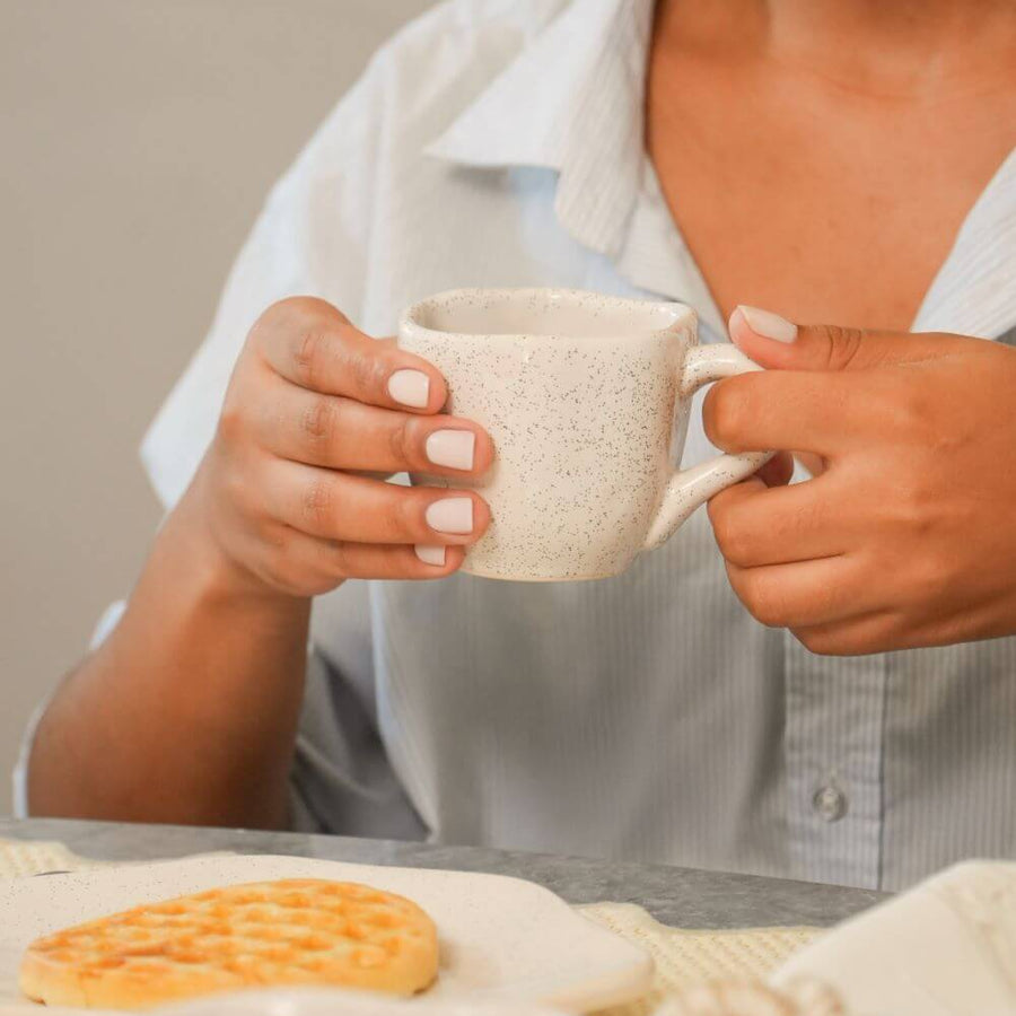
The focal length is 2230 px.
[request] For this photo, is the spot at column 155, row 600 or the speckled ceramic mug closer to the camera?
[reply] speckled ceramic mug
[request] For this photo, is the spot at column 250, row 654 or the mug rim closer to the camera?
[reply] mug rim
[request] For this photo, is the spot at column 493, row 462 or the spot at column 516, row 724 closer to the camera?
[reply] spot at column 493, row 462
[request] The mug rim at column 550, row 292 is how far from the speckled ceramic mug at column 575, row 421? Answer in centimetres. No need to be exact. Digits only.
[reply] 8
